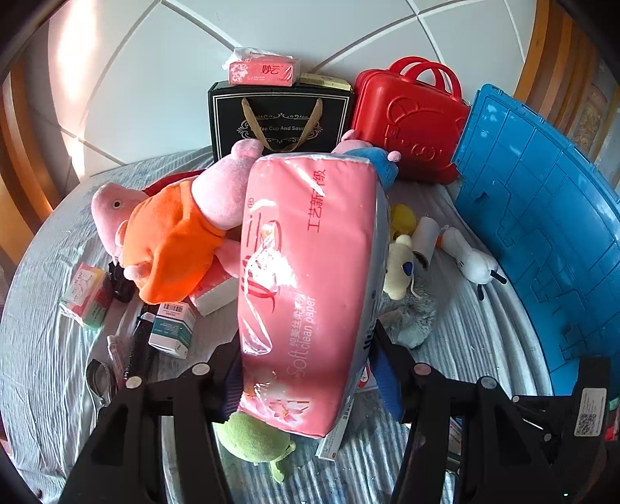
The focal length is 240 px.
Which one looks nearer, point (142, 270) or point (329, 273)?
point (329, 273)

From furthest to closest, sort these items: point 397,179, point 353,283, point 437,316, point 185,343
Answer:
point 397,179, point 437,316, point 185,343, point 353,283

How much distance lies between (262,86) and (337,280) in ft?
1.408

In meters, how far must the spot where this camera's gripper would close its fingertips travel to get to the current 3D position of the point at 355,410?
0.172

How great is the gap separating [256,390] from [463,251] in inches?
15.10

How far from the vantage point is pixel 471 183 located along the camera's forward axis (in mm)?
376

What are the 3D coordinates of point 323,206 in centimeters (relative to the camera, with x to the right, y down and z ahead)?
(0.5, -1.9, 7.8)

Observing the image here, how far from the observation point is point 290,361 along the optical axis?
86 millimetres

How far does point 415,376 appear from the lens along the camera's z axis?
71 mm

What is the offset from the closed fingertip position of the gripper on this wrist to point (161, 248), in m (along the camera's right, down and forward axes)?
(-0.129, -0.048, 0.049)

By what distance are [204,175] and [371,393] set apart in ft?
0.958

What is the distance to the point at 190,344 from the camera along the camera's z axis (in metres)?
0.251

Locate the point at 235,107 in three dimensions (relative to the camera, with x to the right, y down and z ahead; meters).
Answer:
(-0.140, -0.290, 0.361)

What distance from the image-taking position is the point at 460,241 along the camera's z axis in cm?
34.2

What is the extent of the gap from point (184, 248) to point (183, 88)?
1.551 feet

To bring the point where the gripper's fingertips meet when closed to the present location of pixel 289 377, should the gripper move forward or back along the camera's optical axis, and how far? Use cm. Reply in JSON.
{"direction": "back", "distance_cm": 4.3}

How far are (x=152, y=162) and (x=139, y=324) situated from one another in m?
0.470

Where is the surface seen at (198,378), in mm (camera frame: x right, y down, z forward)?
(-39, 40, 70)

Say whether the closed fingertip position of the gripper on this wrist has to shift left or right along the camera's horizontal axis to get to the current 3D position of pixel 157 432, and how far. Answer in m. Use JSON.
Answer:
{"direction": "left", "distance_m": 0.051}

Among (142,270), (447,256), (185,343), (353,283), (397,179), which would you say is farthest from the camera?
(397,179)

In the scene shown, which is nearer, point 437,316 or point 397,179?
point 437,316

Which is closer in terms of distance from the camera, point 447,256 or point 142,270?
point 142,270

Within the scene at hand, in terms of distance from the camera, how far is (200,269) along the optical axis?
23.0 cm

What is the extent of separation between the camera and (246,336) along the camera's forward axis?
0.090 meters

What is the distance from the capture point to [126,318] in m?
0.247

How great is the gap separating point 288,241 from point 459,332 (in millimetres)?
341

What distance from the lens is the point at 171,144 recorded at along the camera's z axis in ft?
1.613
